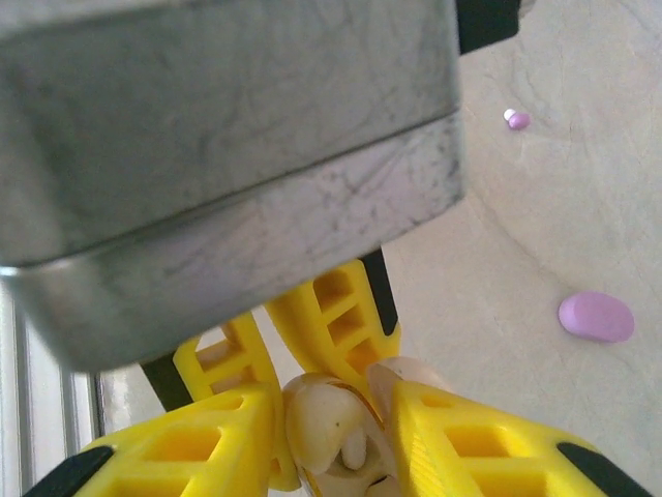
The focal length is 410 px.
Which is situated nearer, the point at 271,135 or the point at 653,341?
the point at 271,135

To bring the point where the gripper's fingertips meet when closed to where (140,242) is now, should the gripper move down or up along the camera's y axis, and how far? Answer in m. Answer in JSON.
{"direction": "up", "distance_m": 0.036}

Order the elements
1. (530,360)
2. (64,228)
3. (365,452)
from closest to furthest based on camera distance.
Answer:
1. (64,228)
2. (365,452)
3. (530,360)

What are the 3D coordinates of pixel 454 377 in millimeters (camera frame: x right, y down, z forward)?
(110, 109, 345)

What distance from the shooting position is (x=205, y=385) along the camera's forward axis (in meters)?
0.090

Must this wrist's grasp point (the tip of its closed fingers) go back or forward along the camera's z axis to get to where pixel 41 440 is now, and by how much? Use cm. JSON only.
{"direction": "forward", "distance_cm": 19.7}

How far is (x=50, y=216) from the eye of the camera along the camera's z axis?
0.115 ft

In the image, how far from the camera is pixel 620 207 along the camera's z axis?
1.376ft

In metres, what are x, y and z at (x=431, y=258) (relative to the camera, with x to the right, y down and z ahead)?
(0.097, 0.008, 0.373)

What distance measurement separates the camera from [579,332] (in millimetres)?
358

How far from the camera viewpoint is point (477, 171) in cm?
40.7

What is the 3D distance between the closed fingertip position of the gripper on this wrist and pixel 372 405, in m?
0.017

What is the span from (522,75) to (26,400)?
1.833 ft

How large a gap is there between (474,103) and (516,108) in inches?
1.92

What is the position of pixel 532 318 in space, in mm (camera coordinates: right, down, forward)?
(189, 63, 371)

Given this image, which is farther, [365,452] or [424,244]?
[424,244]

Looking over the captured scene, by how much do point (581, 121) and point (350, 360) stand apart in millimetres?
464

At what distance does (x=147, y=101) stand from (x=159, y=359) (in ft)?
0.206

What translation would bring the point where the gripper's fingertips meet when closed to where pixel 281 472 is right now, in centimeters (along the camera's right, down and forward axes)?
(-1.2, 2.0, 0.7)

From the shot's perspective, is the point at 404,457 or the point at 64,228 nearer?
the point at 64,228

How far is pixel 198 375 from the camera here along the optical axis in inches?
3.50

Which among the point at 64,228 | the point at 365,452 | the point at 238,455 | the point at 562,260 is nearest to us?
the point at 64,228

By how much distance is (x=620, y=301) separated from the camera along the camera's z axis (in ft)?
1.180

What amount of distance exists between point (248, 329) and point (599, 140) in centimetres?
49.0

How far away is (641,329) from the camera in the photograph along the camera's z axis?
38.3 centimetres

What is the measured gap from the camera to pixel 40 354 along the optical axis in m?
0.306

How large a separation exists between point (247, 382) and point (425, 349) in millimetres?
278
